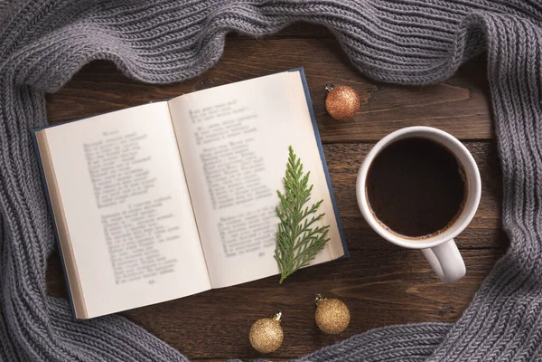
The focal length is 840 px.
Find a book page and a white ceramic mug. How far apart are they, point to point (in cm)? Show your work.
Book page: at (247, 171), depth ~ 69.2 cm
White ceramic mug: at (439, 242), depth ~ 63.2 cm
Offset in the image plane ~ 15.5 cm
Depth offset = 69.2 - 63.2 = 6.0 cm
Straight-line distance = sqrt(offset in the image plane**2 + depth offset**2) = sqrt(15.5**2 + 6.0**2) = 16.6 cm
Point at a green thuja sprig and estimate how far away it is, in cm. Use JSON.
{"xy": [296, 222], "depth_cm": 68.5}
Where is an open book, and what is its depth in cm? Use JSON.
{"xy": [180, 191], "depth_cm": 69.2}
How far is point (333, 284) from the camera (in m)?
0.704
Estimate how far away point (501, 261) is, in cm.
69.2
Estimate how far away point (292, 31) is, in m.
0.708
